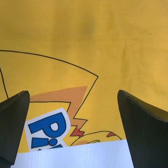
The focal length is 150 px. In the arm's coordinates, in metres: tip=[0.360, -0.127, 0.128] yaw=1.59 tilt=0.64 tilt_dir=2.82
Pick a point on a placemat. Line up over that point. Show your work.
Placemat: at (81, 32)
Spot straight below the gripper: (57, 69)
Error right in the picture ≈ 0.040 m
Error up in the picture ≈ 0.058 m
Picture right, in the arm's axes = (cos(yaw), sin(yaw)) = (cos(1.59), sin(1.59)) = (-0.019, 1.000)
Picture up, in the arm's axes = (-sin(yaw), cos(yaw)) = (-1.000, -0.019)
Move = error right × picture right + error up × picture up = 0.040 × (-0.019, 1.000) + 0.058 × (-1.000, -0.019) = (-0.059, 0.039) m
Target = tip + move = (0.360, -0.127) + (-0.059, 0.039) = (0.301, -0.088) m
Distance to move = √((-0.059)² + 0.039²) = 0.071 m
Lined up already (within 0.02 m)? 0.071 ≥ 0.02, so no
